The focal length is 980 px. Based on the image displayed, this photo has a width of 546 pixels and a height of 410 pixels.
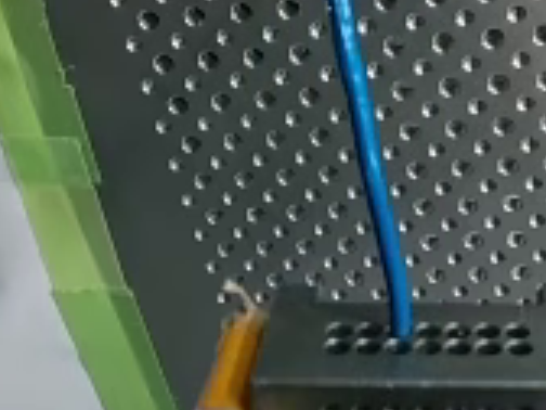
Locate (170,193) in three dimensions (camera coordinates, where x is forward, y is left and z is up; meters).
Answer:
(0.465, 0.047, 0.005)

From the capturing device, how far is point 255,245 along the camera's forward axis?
47.1cm

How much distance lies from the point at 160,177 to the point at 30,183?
0.065 meters

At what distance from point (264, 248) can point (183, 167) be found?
0.185 ft

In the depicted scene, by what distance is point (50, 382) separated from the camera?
57.3cm

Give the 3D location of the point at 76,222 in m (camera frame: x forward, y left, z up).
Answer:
(0.491, 0.093, -0.009)

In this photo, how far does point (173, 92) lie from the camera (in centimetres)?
43.1

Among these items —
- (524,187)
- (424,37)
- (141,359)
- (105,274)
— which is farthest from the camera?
(141,359)

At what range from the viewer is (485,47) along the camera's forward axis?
1.248 feet

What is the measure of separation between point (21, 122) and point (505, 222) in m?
0.222

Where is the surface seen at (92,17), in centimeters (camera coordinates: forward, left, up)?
(41.9, 7.3, 7.7)

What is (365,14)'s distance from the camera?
386 mm

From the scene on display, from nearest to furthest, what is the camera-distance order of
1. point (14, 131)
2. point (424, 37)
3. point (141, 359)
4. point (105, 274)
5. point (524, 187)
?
point (424, 37), point (524, 187), point (14, 131), point (105, 274), point (141, 359)

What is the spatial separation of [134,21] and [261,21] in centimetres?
5.4

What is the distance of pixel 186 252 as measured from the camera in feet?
1.591

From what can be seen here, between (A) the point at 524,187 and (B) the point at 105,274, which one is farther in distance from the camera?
(B) the point at 105,274

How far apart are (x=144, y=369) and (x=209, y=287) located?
3.00 inches

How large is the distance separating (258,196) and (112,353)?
144mm

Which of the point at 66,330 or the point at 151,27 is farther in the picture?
the point at 66,330

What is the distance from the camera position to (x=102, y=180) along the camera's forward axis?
471mm

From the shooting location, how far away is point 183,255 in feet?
1.596

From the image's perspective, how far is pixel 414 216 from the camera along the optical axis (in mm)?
438
